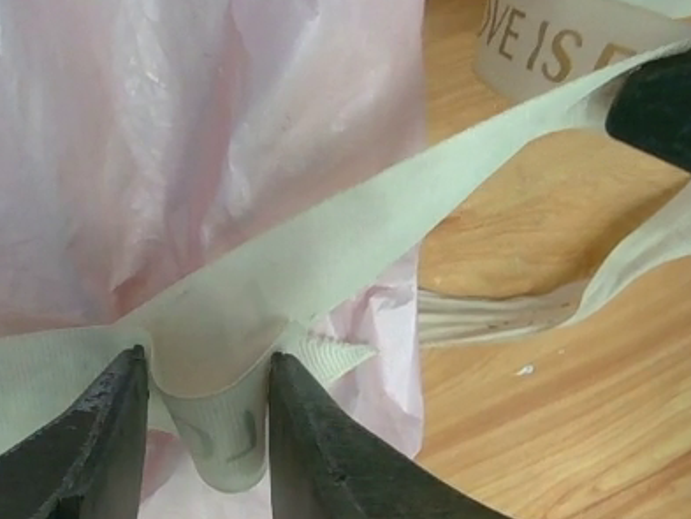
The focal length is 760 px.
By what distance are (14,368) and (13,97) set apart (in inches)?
1.99

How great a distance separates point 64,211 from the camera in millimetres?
130

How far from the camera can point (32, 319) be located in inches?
5.31

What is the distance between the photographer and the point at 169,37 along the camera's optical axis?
0.425ft

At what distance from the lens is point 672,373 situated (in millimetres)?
308

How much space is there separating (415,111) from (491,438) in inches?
5.81

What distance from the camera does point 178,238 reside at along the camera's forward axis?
141 mm

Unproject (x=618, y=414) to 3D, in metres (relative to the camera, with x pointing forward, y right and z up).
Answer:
(0.298, 0.098, -0.057)

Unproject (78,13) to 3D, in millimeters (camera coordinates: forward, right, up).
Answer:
(121, -44, 41)

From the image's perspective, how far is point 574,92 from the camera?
140mm

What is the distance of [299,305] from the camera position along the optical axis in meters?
0.145

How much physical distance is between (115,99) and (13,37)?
0.020 metres

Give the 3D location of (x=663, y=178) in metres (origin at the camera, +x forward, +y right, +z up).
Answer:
(0.281, 0.106, 0.027)

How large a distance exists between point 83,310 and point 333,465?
6.8 centimetres

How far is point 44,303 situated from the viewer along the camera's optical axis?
0.441 ft

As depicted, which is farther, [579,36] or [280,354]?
[579,36]

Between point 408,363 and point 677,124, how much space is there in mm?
71

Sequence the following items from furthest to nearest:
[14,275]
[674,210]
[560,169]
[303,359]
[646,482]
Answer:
[646,482] → [674,210] → [560,169] → [303,359] → [14,275]

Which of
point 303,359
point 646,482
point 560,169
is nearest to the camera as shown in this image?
point 303,359

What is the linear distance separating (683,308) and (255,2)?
229mm

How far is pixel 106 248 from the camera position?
136 mm

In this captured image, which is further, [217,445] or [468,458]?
[468,458]
